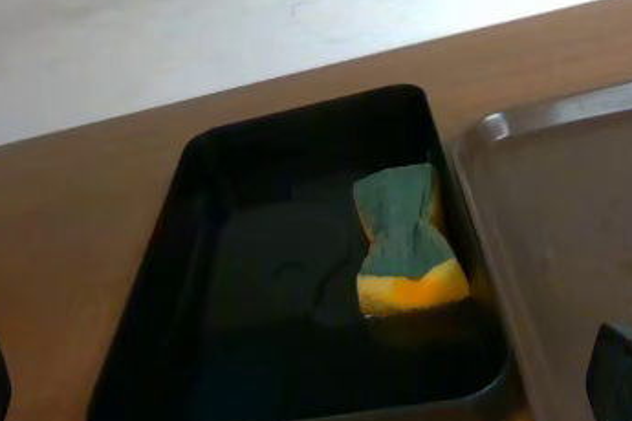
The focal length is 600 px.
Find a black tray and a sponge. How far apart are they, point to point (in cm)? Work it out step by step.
Black tray: pixel (257, 383), depth ~ 30.3 cm
Sponge: pixel (413, 277), depth ~ 29.9 cm
Difference in the image plane ~ 9.6 cm
Depth difference = 30.3 - 29.9 = 0.4 cm
Distance = sqrt(difference in the image plane**2 + depth difference**2) = sqrt(9.6**2 + 0.4**2) = 9.6 cm
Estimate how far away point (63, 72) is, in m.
0.64
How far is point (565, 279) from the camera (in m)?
0.30
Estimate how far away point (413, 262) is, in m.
0.30
